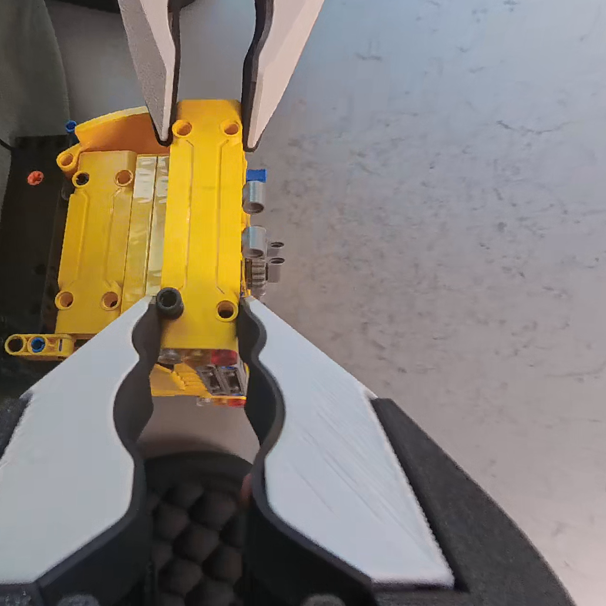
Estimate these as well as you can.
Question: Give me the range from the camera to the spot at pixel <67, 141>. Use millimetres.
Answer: 179 millimetres

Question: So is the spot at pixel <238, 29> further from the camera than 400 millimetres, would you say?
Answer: no

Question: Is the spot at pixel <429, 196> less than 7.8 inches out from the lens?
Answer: no

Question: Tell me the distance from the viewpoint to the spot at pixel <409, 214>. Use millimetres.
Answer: 266 millimetres

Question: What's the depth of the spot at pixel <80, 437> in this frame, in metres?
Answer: 0.076 metres

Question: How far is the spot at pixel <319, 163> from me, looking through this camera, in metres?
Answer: 0.270 metres

